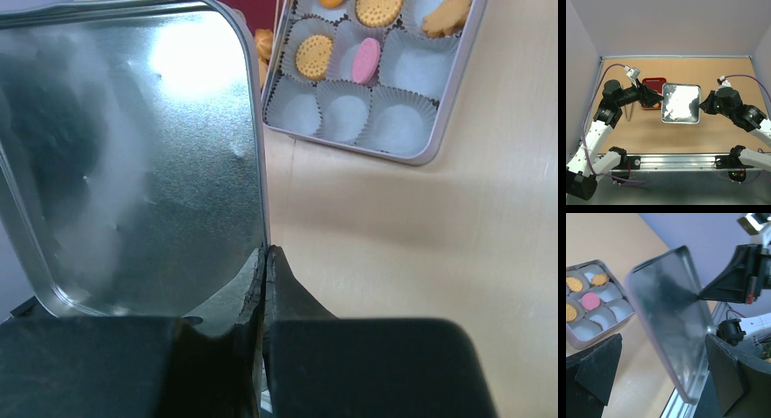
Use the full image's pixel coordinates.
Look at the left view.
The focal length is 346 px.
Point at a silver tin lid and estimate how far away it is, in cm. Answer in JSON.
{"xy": [131, 174], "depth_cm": 16.4}
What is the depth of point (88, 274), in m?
0.21
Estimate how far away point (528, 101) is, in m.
0.30
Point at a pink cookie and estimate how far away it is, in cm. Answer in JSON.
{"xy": [364, 59], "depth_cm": 33.9}
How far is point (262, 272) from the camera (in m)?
0.11
